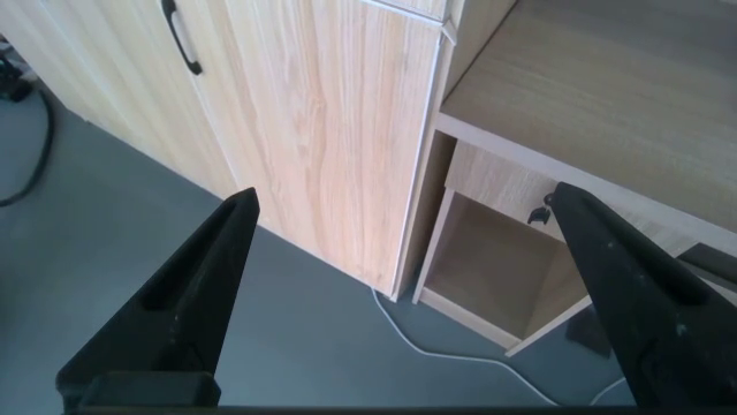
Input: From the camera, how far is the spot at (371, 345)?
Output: The camera is 38.4 in from the spot at (371, 345).
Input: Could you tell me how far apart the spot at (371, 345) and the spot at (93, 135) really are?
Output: approx 46.1 in
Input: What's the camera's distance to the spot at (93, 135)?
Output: The camera is 51.2 in from the spot at (93, 135).
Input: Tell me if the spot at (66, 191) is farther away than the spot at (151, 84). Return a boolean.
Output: True
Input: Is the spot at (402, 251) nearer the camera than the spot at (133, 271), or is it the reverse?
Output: The spot at (402, 251), by the look of it.
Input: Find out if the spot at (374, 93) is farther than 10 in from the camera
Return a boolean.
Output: True
